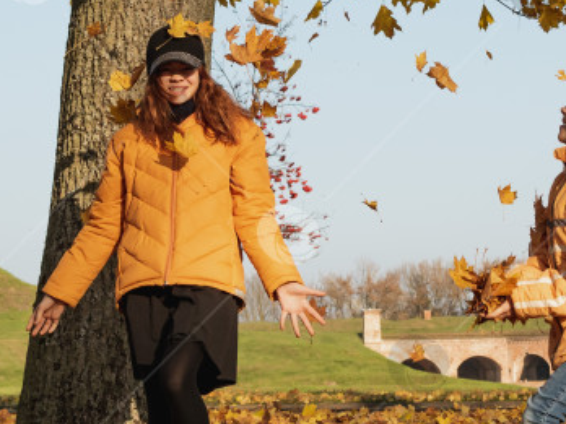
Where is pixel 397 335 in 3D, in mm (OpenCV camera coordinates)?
(4723, 5058, 43082)

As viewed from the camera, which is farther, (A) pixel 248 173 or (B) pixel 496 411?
(B) pixel 496 411

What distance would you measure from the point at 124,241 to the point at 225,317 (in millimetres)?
517

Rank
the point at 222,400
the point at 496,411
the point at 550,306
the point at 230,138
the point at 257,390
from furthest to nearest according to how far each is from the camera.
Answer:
the point at 257,390 → the point at 222,400 → the point at 496,411 → the point at 230,138 → the point at 550,306

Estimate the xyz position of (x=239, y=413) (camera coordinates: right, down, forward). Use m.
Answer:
(-0.32, 1.55, 8.27)

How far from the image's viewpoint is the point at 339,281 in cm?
5815

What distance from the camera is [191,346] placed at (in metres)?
4.07

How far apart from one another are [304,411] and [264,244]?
4.47m

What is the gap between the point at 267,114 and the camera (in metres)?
5.52

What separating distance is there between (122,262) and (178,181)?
0.39 metres

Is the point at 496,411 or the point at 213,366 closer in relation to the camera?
the point at 213,366

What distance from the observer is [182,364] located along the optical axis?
408 centimetres

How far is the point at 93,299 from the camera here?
577 centimetres

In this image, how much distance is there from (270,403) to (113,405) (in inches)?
184

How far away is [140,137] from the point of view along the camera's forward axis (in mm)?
4288

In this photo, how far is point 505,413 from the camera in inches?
344

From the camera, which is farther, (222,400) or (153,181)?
(222,400)

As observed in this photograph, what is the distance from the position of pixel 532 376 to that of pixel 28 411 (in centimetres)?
5491

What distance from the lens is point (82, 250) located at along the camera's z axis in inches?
172

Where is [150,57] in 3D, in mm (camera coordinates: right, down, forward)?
(-554, -651, 4422)

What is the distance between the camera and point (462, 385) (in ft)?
58.8

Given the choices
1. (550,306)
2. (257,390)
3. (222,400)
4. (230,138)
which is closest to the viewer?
(550,306)

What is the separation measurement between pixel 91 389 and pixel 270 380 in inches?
546
